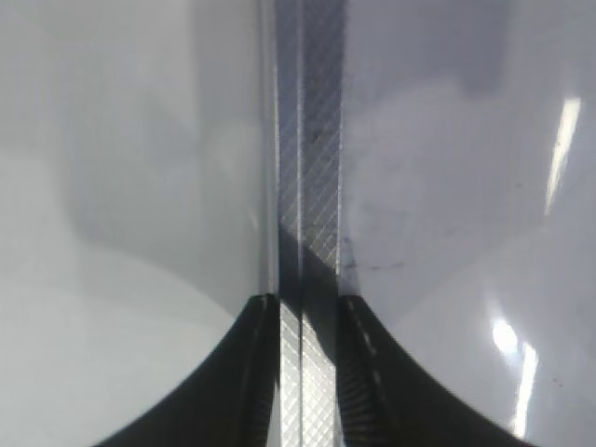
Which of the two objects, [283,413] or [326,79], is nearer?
[326,79]

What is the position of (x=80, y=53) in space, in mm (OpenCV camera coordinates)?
(-46, -32, 97)

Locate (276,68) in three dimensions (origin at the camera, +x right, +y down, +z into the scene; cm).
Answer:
(-0.5, -3.1, 10.0)

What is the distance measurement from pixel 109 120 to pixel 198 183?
0.024 m

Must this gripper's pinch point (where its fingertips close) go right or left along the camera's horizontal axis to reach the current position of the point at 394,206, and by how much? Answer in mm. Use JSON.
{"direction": "right", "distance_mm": 22}

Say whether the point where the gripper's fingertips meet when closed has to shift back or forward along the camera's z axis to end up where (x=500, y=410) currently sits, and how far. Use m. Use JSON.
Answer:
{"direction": "forward", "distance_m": 0.025}

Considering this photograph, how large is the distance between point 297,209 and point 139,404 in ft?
0.231

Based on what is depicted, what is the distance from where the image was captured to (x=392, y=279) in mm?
122

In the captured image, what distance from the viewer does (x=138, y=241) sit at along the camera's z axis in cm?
11.2

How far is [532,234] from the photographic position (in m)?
0.126

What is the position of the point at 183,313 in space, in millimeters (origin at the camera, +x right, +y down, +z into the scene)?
(-30, 27, 120)

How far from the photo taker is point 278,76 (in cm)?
10.0

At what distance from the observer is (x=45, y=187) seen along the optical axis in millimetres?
103

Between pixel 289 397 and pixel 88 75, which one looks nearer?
pixel 88 75

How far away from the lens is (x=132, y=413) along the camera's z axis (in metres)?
0.126

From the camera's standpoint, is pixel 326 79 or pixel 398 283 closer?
pixel 326 79

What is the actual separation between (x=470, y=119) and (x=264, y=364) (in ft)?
0.245

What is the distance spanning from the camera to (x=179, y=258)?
0.115 metres

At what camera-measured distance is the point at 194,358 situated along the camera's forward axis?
0.409 feet

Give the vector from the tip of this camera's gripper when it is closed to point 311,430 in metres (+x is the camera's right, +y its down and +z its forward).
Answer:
(0.001, 0.031, 0.009)

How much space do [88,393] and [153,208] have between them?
0.176 feet

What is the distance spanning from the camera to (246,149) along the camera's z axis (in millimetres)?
108

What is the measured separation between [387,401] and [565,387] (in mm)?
108

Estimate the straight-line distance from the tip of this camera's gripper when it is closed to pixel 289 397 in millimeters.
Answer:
20

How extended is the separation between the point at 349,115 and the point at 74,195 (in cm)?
6.6
